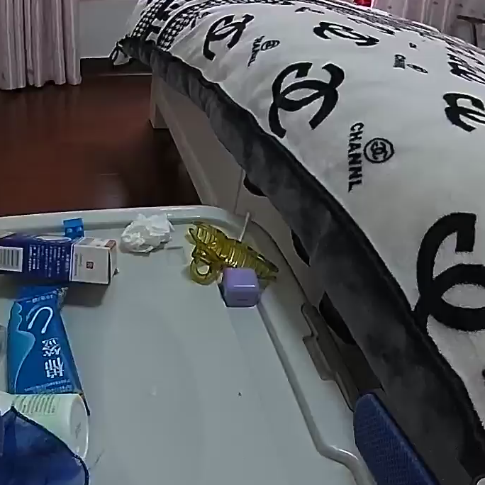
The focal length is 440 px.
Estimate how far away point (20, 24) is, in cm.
153.8
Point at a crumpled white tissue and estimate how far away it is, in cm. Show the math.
Location: (145, 233)
Edges: (121, 234), (172, 232)
Size in the image = √((172 − 121)² + (234 − 232)²) = 51 px
True size ≈ 4.9 cm
Distance = focal length × true size ÷ size in the image = 440 × 4.9 ÷ 51 = 42.3 cm
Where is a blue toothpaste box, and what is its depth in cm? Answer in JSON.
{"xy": [42, 342], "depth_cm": 31.2}
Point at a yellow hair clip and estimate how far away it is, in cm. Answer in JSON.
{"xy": [224, 253], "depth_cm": 40.1}
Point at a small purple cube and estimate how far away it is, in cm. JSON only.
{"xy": [238, 288], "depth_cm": 37.3}
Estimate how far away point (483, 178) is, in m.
0.248
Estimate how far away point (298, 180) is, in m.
0.376
